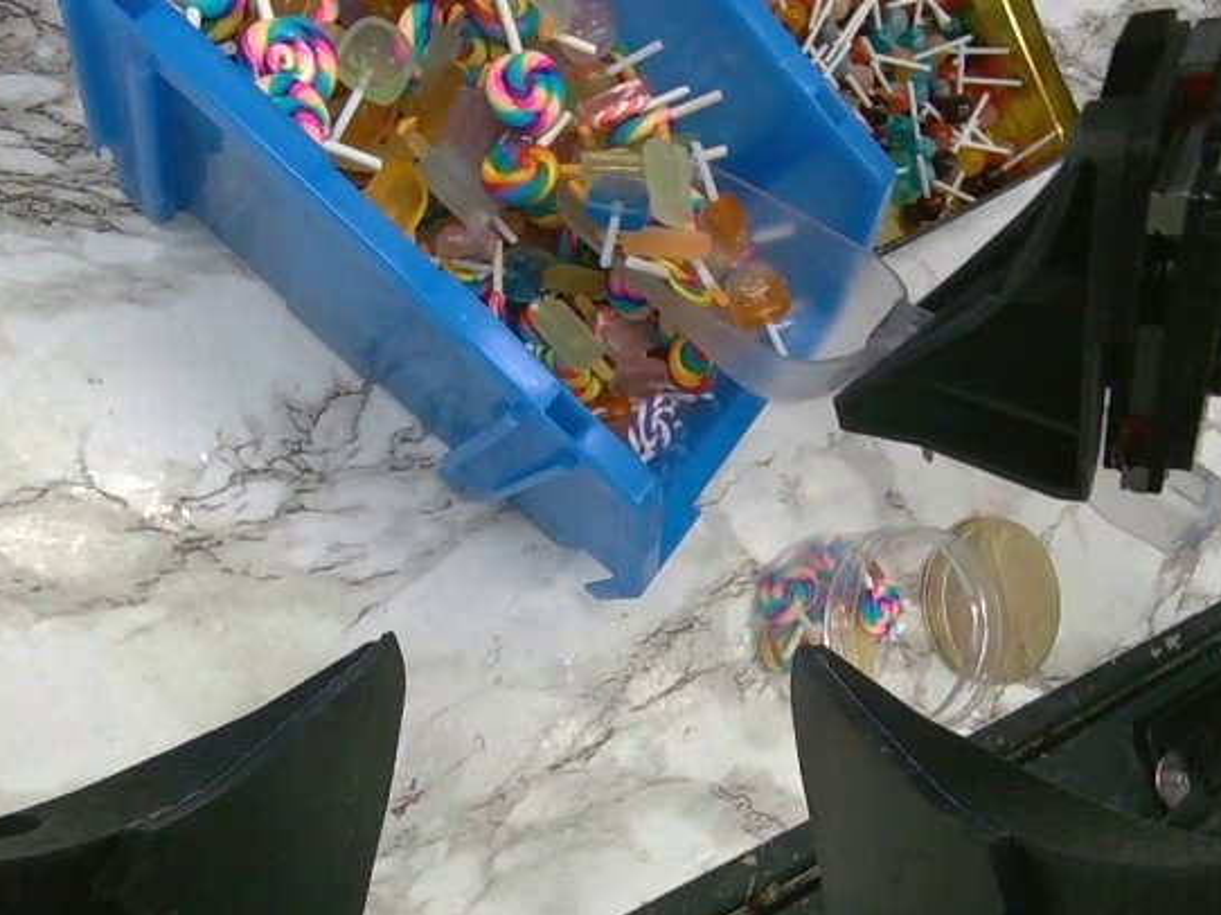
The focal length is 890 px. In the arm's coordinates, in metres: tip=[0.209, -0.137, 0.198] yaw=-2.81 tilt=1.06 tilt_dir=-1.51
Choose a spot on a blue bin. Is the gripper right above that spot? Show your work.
Blue bin: at (201, 145)
Going straight down, the gripper lands at: (388, 662)
Error right in the image: about -0.069 m
Error up in the image: about 0.138 m
Image right, in the arm's axes = (cos(yaw), sin(yaw)) = (cos(-2.81), sin(-2.81)) = (-0.946, -0.326)
Image up, in the arm's axes = (-sin(yaw), cos(yaw)) = (0.326, -0.946)
Move = error right * image right + error up * image up = -0.069 * (-0.946, -0.326) + 0.138 * (0.326, -0.946) = (0.110, -0.108) m
New position = tip + move = (0.209, -0.137) + (0.110, -0.108) = (0.319, -0.245) m
Distance to move = sqrt(0.110^2 + (-0.108)^2) = 0.154 m
Lined up (within 0.02 m)? 0.154 >= 0.02, so no
